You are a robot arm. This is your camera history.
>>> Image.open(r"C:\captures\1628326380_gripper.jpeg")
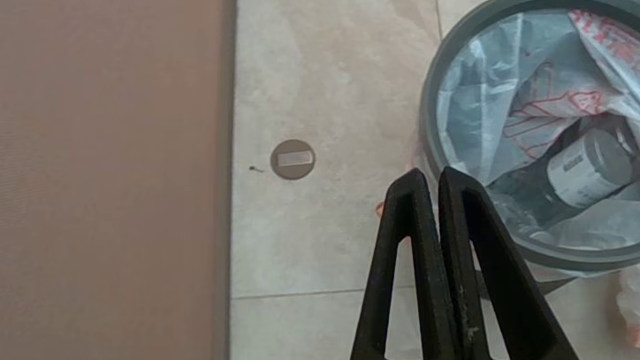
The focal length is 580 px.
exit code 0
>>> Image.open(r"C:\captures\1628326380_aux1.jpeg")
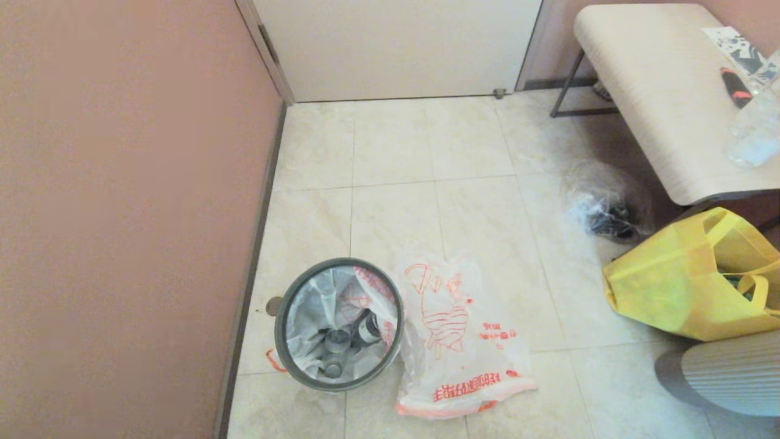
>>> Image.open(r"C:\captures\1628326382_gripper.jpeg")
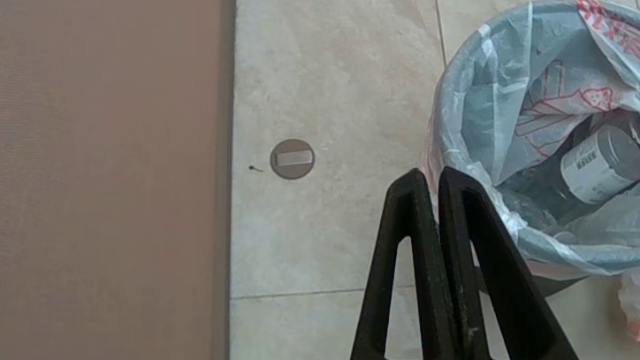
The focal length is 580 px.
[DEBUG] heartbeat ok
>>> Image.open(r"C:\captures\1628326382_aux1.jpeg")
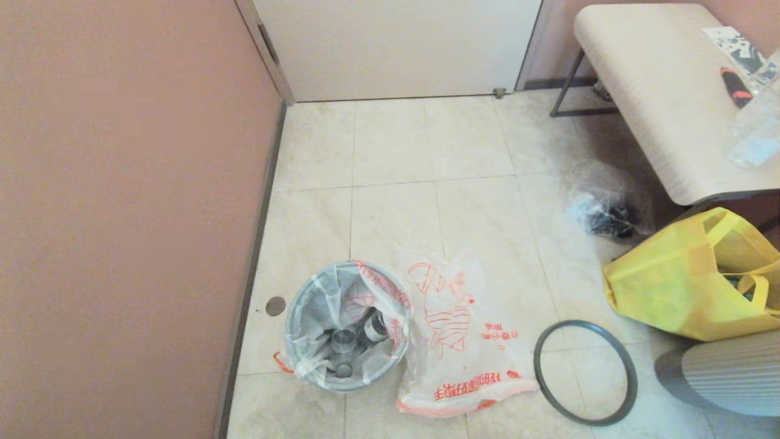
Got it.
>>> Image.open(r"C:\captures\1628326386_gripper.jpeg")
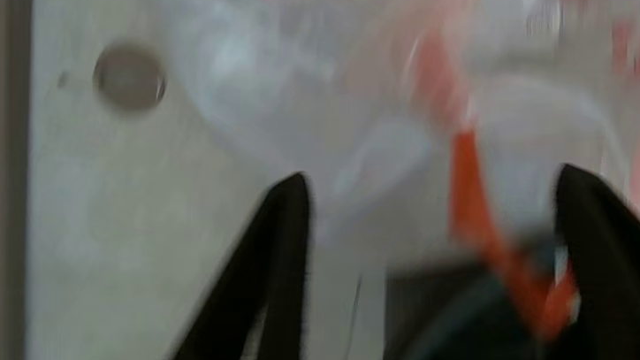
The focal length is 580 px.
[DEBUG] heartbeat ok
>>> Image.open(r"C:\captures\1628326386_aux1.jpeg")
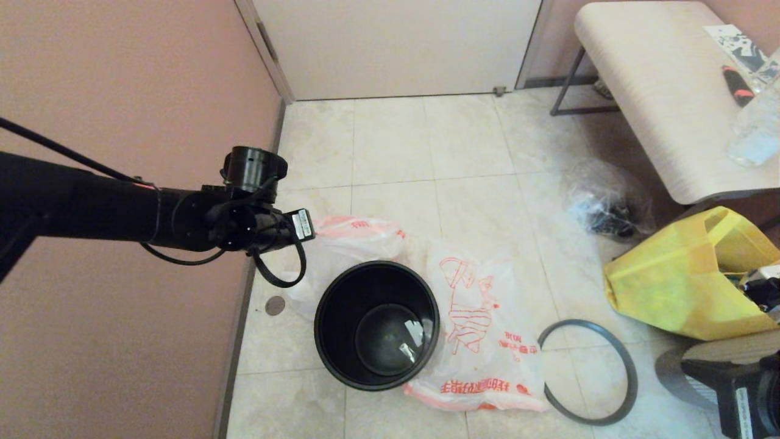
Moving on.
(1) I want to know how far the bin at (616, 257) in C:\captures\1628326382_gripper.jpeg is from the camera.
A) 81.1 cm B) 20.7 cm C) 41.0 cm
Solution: C)
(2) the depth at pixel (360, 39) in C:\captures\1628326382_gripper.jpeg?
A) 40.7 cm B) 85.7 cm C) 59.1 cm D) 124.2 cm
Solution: B)
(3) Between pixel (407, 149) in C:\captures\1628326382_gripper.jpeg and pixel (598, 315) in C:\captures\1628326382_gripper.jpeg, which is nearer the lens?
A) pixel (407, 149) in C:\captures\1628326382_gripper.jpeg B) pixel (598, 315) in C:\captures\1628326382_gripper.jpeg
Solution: B)
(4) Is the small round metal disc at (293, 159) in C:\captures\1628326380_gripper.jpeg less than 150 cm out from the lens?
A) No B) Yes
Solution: B)
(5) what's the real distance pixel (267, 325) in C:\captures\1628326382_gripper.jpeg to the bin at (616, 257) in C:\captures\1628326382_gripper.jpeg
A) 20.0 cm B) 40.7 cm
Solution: B)
